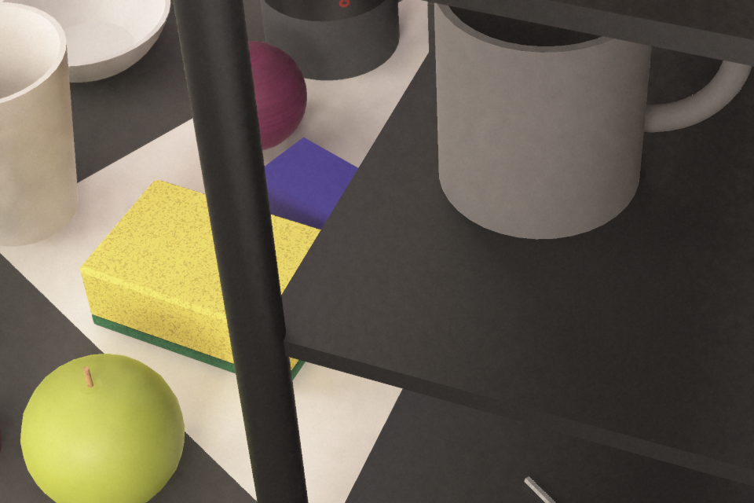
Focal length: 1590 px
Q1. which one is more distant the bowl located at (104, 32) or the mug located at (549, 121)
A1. The bowl

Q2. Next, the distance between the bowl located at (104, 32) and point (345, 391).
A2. 0.305 metres

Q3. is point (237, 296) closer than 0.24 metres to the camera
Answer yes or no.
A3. No

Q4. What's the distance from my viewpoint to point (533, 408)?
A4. 0.493 metres

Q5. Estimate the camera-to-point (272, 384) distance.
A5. 0.526 metres

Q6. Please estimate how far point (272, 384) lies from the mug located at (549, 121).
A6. 0.125 metres

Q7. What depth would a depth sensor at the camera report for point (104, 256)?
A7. 0.728 metres

